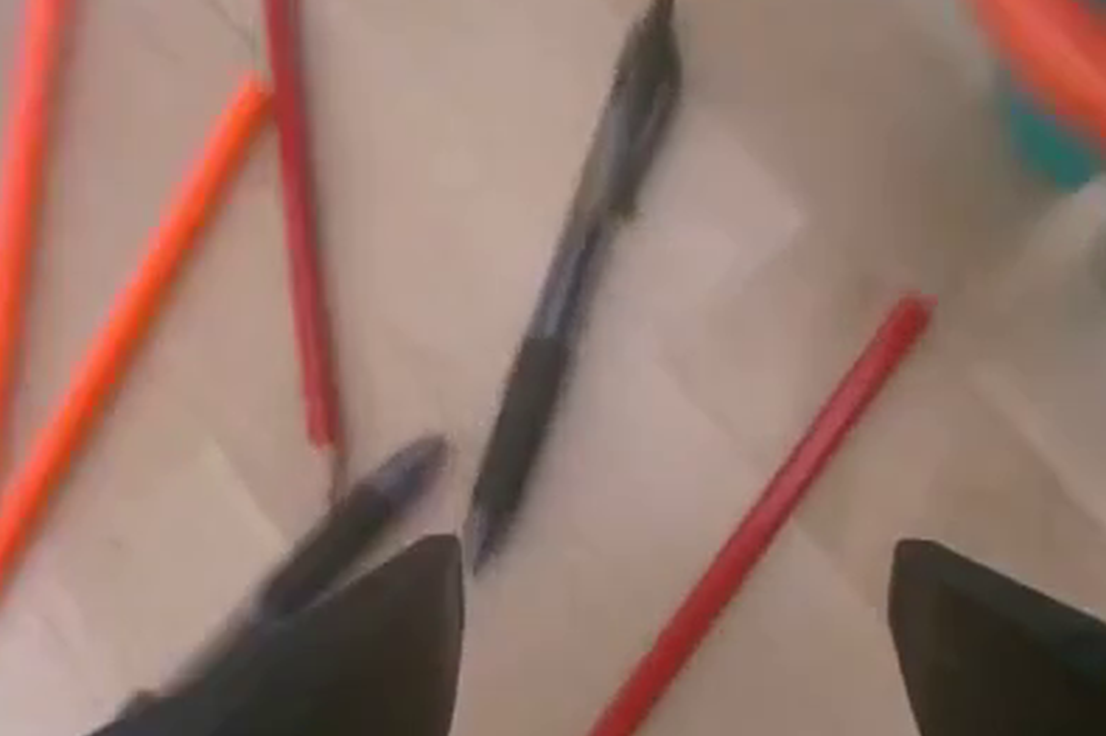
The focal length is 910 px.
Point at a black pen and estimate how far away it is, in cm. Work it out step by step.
Location: (648, 74)
Edges: (481, 565), (674, 7)
Size in the image = √((674 - 481)² + (565 - 7)²) = 590 px
Physical size ≈ 13.6 cm
Depth = focal length × physical size / size in the image = 910 × 13.6 / 590 = 21.0 cm
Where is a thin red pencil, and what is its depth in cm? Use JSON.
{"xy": [908, 317], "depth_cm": 19.3}
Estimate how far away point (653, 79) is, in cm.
20.9
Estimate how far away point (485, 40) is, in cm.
21.8
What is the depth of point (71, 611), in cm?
21.0
